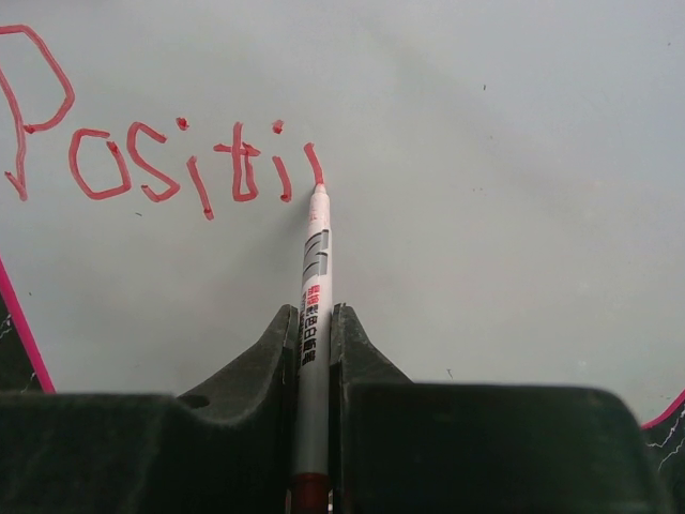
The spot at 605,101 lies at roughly 18.5 centimeters from the camera.
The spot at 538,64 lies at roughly 17.4 centimeters from the camera.
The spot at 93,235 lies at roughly 20.3 centimeters from the camera.
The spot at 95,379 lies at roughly 25.7 centimeters from the camera.
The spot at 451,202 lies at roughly 20.8 centimeters from the camera.
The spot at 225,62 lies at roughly 16.5 centimeters from the camera.
